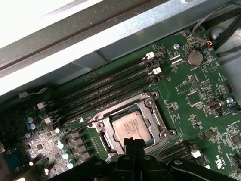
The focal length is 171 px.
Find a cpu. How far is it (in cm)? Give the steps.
Pixel: (132, 127)
Edges: (117, 136), (145, 124)
Size in the image = √((145 − 117)² + (136 − 124)²) = 30 px
True size ≈ 3.9 cm
Depth = focal length × true size ÷ size in the image = 171 × 3.9 ÷ 30 = 22.2 cm
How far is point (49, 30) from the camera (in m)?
0.073
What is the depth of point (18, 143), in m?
0.225
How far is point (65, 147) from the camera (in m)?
0.225
